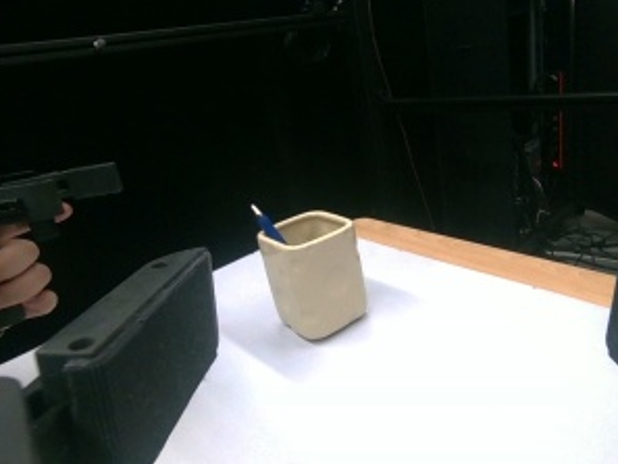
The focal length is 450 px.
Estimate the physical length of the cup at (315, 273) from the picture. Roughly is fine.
13 cm

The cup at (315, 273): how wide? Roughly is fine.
9 cm

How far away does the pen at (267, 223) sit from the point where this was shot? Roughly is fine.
46 cm

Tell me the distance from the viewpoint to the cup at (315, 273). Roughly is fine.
43 cm

